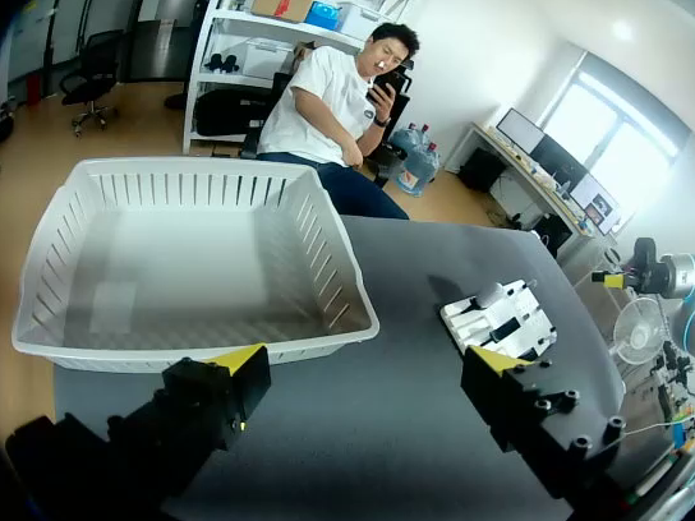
Relative to the camera, the spot at pixel [528, 339] sits at a depth of 39.4 centimetres.
The depth of the spot at pixel [464, 291] exceeds that of the box at [341, 258] by 15.0 centimetres.
The spot at pixel [492, 279] has a depth from the camera of 48.4 centimetres.
Measured from the camera, the spot at pixel [479, 372] is 8.6 centimetres away.
Of the spot at pixel [305, 248] and the spot at pixel [189, 130], nearest the camera position is the spot at pixel [305, 248].
From the viewpoint of this photo, the spot at pixel [272, 202] is 36.8 centimetres away.
